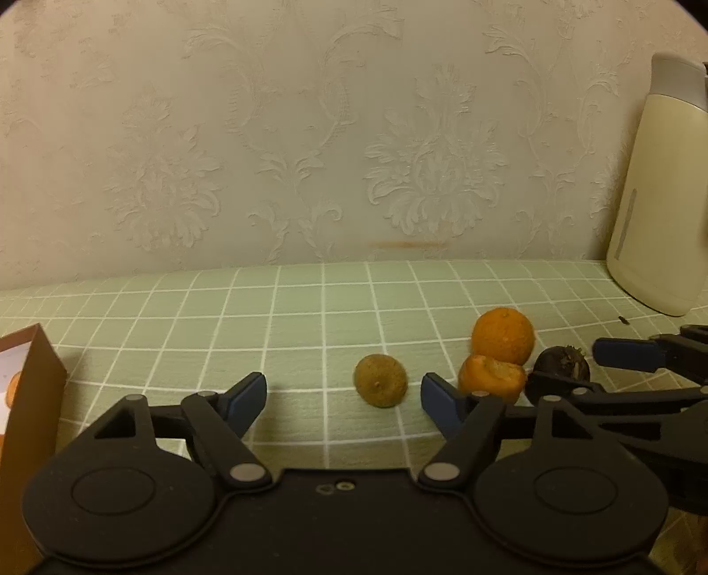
Question: How wide do my fingers need to spread to hold the small round yellow-brown fruit at (379,376)?
Answer: Somewhere near 2.6 cm.

Question: So how far away from us is the small round yellow-brown fruit at (379,376) in this picture?
Answer: Somewhere near 15.6 cm.

Question: In the actual world, the small round yellow-brown fruit at (379,376) is how far from the small orange fruit at (502,334)?
Answer: Just about 7.4 cm.

Question: Please tell me the depth of the small orange fruit at (502,334) as seen from the camera.
Answer: The depth is 16.9 cm.

